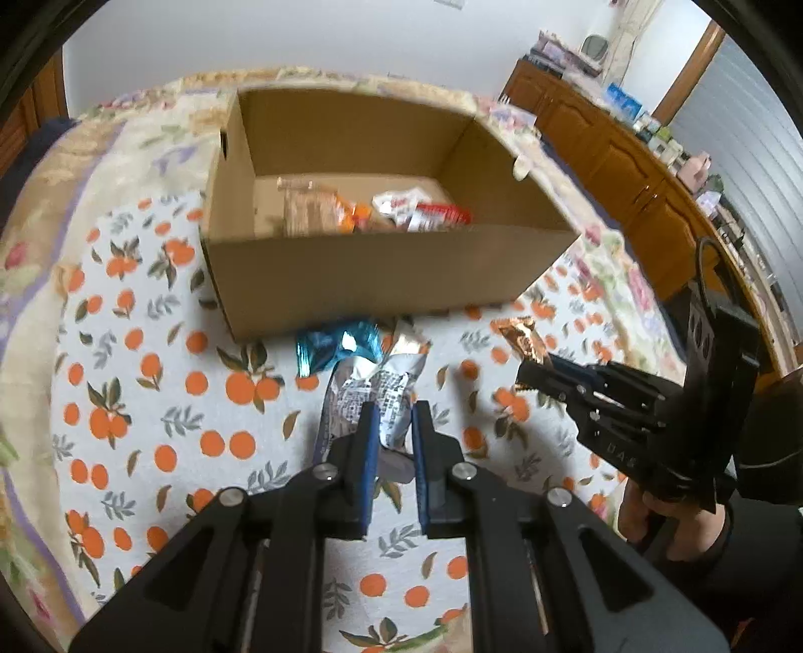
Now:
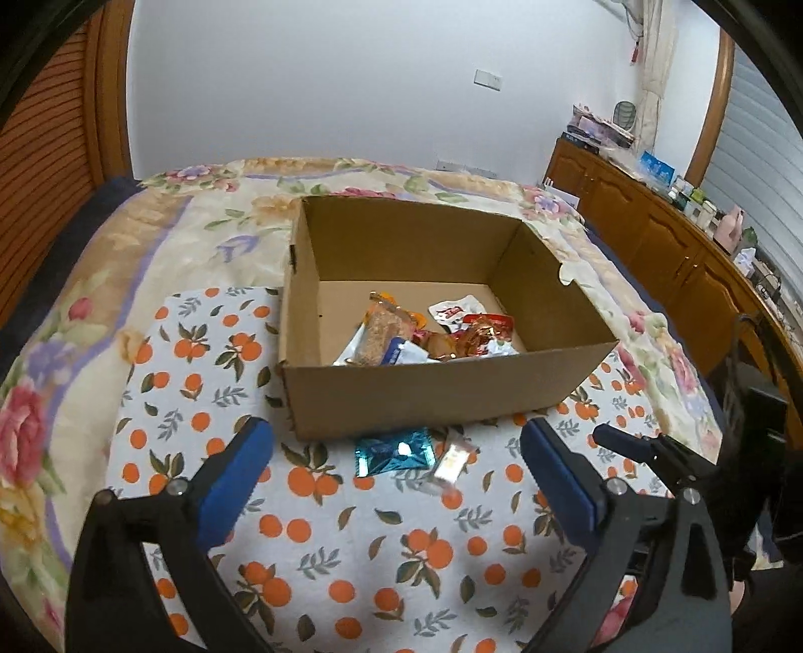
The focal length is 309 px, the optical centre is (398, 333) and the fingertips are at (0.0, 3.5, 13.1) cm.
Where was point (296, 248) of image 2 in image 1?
[228, 136]
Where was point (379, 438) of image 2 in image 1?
[320, 330]
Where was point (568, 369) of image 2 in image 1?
[523, 255]
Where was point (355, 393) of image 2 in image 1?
[286, 271]
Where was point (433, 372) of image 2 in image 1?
[371, 243]
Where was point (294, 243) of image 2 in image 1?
[226, 131]
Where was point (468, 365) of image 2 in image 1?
[408, 237]
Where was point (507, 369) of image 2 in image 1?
[456, 244]
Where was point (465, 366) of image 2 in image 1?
[405, 237]
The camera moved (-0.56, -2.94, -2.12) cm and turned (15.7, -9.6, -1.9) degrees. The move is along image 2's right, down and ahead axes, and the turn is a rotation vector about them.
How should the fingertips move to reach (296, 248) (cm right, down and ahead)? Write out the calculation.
Match in image 1: (228, 136)
Lens distortion: too large to triangulate
Estimated depth ≈ 25.9 cm
Right of the camera ≈ -9.2 cm
Down from the camera ≈ -7.7 cm
Offset = (right, down, depth) - fingertips = (-9.2, -7.7, 25.9) - (0.0, 3.5, 13.1) = (-9.2, -11.2, 12.8) cm
Between the fingers? no
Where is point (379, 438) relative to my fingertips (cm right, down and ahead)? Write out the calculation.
Match in image 1: (320, 330)
Lens distortion: too large to triangulate
Estimated depth ≈ 27.0 cm
Right of the camera ≈ -1.7 cm
Down from the camera ≈ 9.5 cm
Offset = (right, down, depth) - fingertips = (-1.7, 9.5, 27.0) - (0.0, 3.5, 13.1) = (-1.7, 6.0, 13.9) cm
Between the fingers? no
